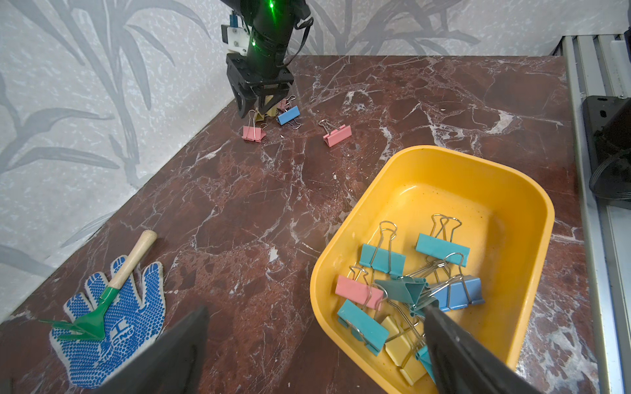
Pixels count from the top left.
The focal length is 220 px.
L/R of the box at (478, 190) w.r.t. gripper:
Right
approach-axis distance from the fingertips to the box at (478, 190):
18.8 cm
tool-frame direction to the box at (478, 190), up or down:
Down
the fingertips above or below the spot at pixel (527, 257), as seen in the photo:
Below
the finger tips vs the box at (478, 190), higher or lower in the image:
Lower
